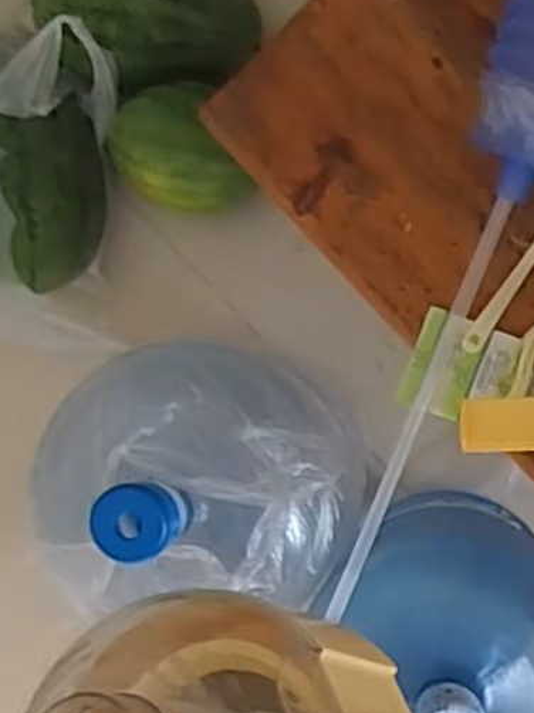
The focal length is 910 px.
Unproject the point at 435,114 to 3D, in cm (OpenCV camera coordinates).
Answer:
(10.5, -14.5, 58.0)

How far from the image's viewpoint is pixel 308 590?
75.0cm

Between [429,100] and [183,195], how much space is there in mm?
502

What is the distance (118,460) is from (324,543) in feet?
0.59

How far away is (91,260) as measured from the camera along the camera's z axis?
1.09 meters

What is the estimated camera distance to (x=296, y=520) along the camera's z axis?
2.405 feet

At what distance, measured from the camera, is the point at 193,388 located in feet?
2.42

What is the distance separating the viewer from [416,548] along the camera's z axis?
964 mm

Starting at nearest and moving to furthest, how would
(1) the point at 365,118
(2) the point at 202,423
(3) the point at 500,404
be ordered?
(3) the point at 500,404 → (1) the point at 365,118 → (2) the point at 202,423

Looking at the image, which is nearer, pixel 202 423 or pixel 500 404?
pixel 500 404

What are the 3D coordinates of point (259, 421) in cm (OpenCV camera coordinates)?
(-0.5, 5.3, 73.7)

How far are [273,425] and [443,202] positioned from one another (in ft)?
0.80

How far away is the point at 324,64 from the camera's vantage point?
1.944 feet

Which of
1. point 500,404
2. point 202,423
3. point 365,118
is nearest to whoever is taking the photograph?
point 500,404

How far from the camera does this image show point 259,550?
70.0 centimetres

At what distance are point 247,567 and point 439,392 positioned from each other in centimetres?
22.6

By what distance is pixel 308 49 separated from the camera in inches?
23.42

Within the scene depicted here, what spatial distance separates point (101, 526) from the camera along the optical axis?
648 millimetres

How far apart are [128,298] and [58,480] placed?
408mm

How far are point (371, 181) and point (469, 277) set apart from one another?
8.9 cm

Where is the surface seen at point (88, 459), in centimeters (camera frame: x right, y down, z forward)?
(-13.9, 8.4, 74.1)

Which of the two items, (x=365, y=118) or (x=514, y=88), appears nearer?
(x=514, y=88)

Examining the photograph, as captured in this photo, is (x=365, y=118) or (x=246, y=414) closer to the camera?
(x=365, y=118)
